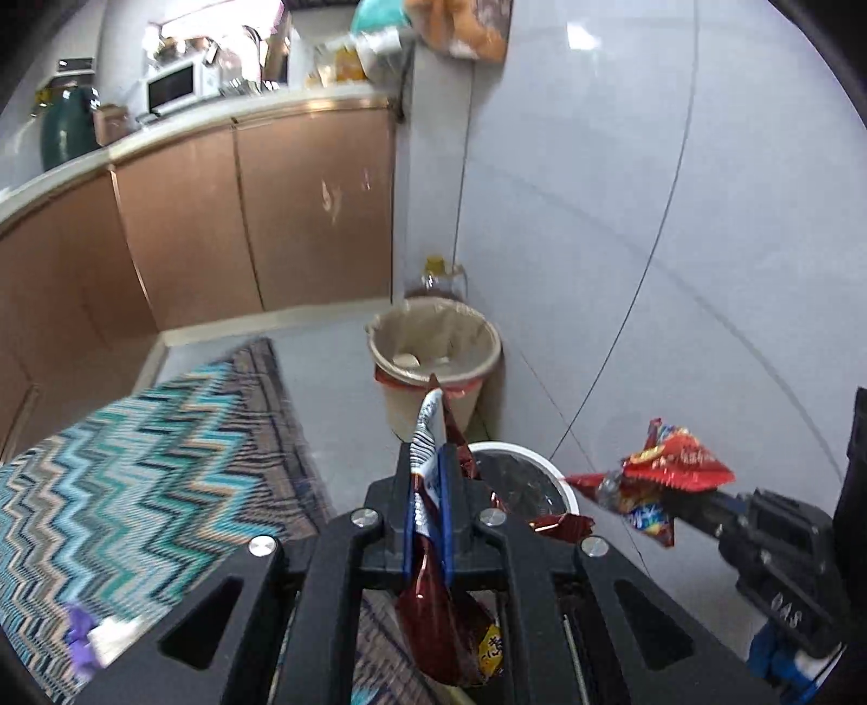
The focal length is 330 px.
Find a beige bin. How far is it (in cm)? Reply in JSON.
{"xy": [426, 336], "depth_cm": 82.9}
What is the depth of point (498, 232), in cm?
64.1
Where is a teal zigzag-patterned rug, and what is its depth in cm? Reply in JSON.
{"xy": [167, 463], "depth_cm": 22.4}
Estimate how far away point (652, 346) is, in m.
0.32
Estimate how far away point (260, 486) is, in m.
0.23
